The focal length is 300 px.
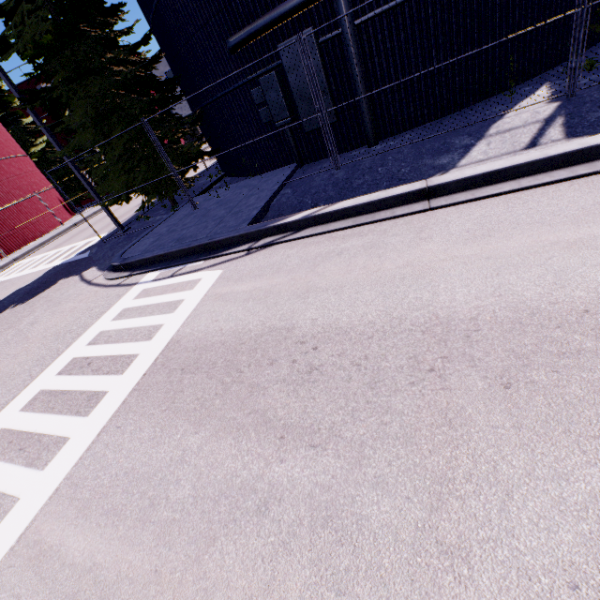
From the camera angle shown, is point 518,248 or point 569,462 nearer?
point 569,462

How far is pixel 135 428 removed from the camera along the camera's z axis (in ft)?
11.8

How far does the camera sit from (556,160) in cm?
453

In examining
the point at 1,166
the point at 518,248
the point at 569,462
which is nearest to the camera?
the point at 569,462

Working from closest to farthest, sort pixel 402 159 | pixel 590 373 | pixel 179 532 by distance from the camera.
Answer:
pixel 590 373
pixel 179 532
pixel 402 159

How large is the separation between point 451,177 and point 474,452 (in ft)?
15.0

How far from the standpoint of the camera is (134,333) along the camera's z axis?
5562 mm

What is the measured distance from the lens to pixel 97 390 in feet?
14.9

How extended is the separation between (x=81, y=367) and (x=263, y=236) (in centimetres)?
429

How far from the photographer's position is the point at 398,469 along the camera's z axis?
7.38 feet

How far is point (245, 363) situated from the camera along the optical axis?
380cm

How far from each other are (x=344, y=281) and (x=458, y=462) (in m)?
2.72

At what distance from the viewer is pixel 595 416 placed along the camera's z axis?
2.06 meters

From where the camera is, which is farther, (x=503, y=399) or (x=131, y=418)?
(x=131, y=418)

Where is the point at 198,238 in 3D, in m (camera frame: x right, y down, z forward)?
(-2.67, -1.61, 7.87)

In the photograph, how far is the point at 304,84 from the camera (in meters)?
8.83

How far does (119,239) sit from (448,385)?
13.6 metres

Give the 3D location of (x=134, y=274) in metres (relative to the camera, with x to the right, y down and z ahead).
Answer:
(-4.54, -0.71, 8.23)

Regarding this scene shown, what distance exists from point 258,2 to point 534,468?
450 inches

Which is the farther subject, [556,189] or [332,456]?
[556,189]

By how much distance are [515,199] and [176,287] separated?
6360mm

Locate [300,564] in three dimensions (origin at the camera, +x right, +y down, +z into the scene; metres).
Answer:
(0.00, 1.78, 2.02)

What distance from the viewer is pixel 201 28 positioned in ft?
31.2
